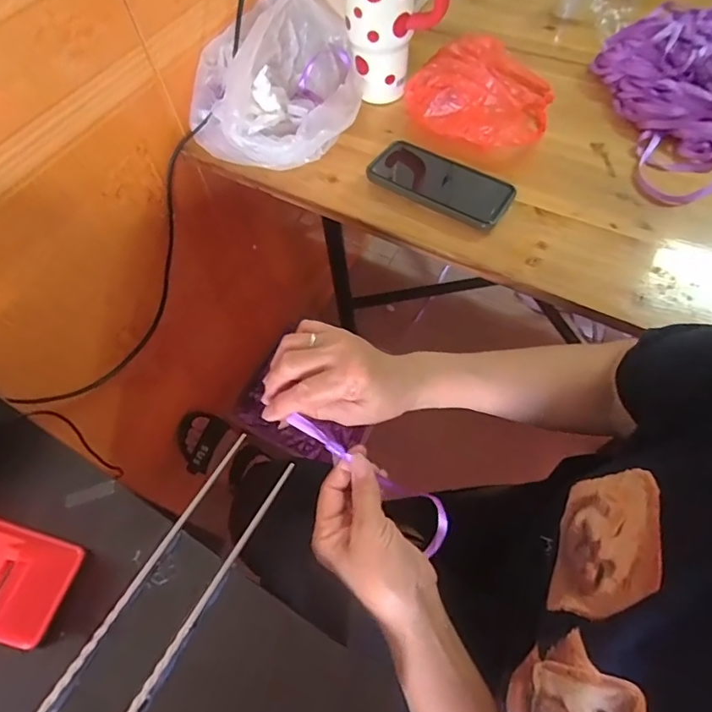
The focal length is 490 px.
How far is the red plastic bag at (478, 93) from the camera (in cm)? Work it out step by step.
Endpoints: (404, 95), (553, 95)
Real span ≈ 19.1 cm
Span in the image = 553 - 404 = 149 px
Distance from the camera = focal length * real span / span in the image = 490 * 19.1 / 149 = 62.8 cm
